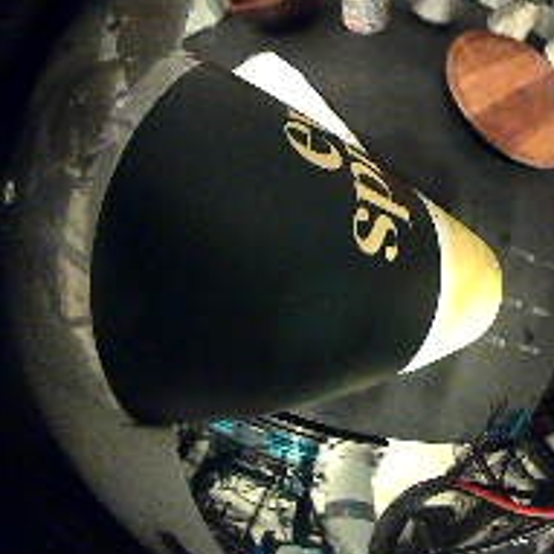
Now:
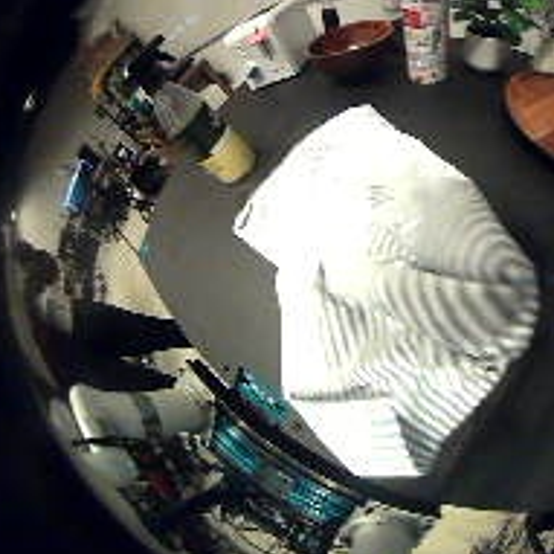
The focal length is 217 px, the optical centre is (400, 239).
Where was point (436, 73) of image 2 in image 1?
[373, 24]
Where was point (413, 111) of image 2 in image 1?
[341, 67]
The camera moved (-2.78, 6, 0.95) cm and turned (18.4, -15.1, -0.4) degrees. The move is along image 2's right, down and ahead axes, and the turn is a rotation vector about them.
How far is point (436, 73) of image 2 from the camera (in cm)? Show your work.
In image 1: (373, 24)
Lens distortion: too large to triangulate
Estimated depth: about 34.6 cm
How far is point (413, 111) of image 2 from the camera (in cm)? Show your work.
In image 1: (341, 67)
Lens distortion: too large to triangulate
Estimated depth: about 34.9 cm
